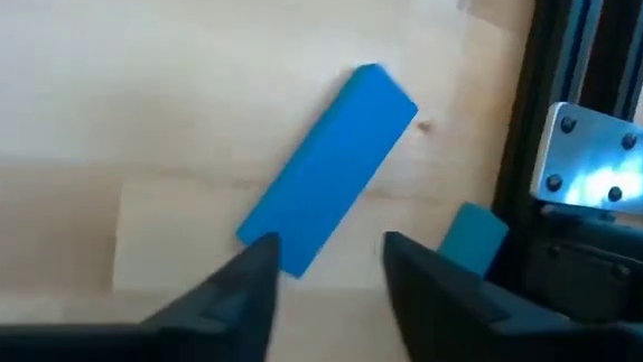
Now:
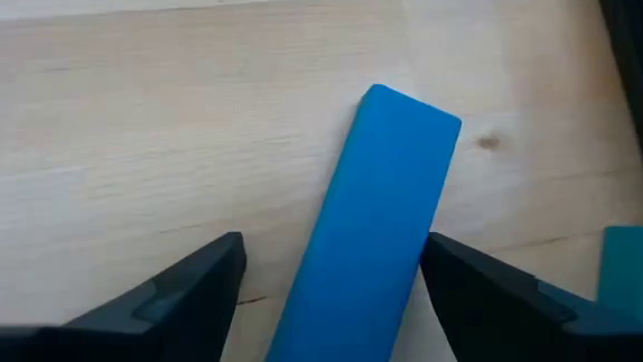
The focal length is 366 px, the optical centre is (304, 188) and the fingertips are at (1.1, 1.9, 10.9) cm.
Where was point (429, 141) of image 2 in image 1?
[390, 120]
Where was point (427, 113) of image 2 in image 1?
[398, 99]
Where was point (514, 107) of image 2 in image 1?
[447, 108]
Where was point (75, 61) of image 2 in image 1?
out of view
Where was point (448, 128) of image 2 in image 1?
[406, 114]
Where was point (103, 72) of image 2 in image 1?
out of view
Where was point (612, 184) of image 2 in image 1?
[477, 176]
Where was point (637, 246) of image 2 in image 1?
[474, 215]
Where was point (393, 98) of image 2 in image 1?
[383, 78]
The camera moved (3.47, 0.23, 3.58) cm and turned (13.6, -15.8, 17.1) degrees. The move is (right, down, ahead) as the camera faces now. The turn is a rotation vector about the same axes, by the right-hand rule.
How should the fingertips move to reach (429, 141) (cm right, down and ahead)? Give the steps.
Same point in image 1: (390, 120)
Lens distortion: small
Corrected for the turn = (390, 120) rotated by (-13.6, 15.8, -17.1) degrees = (488, 165)
Parallax in x = 488 - 429 = 59 px
Pixels from centre = 488 - 304 = 184 px
Depth = (focal length * move right - pixels from centre * move ahead) / parallax = (366 * 3.47 - 184 * 3.58) / 59 = (1270.02 - 658.72) / 59 = 611.3 / 59 = 10.4 cm
Right of the camera = (x - centre x) * depth / focal length = (429 - 304) * 10.4 / 366 = 3.6 cm
Down from the camera = (y - centre y) * depth / focal length = (141 - 188) * 10.4 / 366 = -1.3 cm
From the fingertips = (right, down, depth) - fingertips = (3.6, -1.3, 10.4) - (1.1, 1.9, 10.9) = (2.5, -3.2, -0.5) cm
If I closed now, would that point be between the fingertips? no
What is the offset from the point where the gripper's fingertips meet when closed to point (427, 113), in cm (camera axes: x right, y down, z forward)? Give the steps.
Same point in image 1: (398, 99)
Lens distortion: small
Corrected for the turn = (398, 99) rotated by (-13.6, 15.8, -17.1) degrees = (488, 141)
Parallax in x = 488 - 427 = 61 px
Pixels from centre = 488 - 304 = 184 px
Depth = (focal length * move right - pixels from centre * move ahead) / parallax = (366 * 3.47 - 184 * 3.58) / 61 = (1270.02 - 658.72) / 61 = 611.3 / 61 = 10.0 cm
Right of the camera = (x - centre x) * depth / focal length = (427 - 304) * 10.0 / 366 = 3.4 cm
Down from the camera = (y - centre y) * depth / focal length = (113 - 188) * 10.0 / 366 = -2.0 cm
From the fingertips = (right, down, depth) - fingertips = (3.4, -2.0, 10.0) - (1.1, 1.9, 10.9) = (2.3, -3.9, -0.9) cm
If I closed now, would that point be between the fingertips? no
